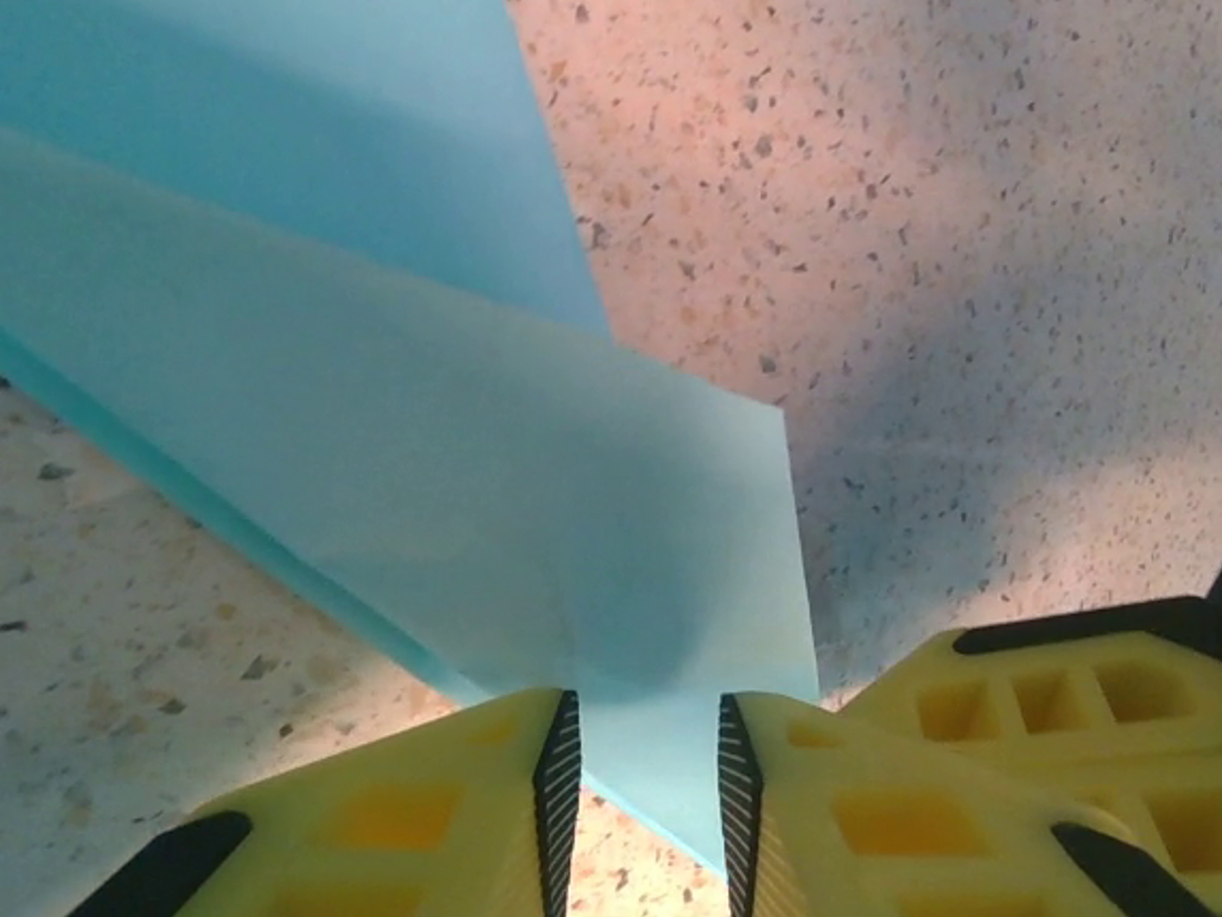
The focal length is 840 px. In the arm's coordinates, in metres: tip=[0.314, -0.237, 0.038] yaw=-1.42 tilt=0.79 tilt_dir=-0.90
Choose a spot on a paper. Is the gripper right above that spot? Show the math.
Paper: pixel (518, 501)
Going straight down, the gripper lands at: (521, 658)
Error right in the picture ≈ -0.001 m
Error up in the picture ≈ 0.022 m
Picture right, in the arm's axes = (cos(yaw), sin(yaw)) = (cos(-1.42), sin(-1.42)) = (0.150, -0.989)
Picture up, in the arm's axes = (-sin(yaw), cos(yaw)) = (0.989, 0.150)
Move = error right · picture right + error up · picture up = -0.001 · (0.150, -0.989) + 0.022 · (0.989, 0.150) = (0.022, 0.004) m
Goal = tip + move = (0.314, -0.237) + (0.022, 0.004) = (0.336, -0.233) m
Distance to move = √(0.022² + 0.004²) = 0.022 m
Lined up (within 0.02 m)? 0.022 ≥ 0.02, so no
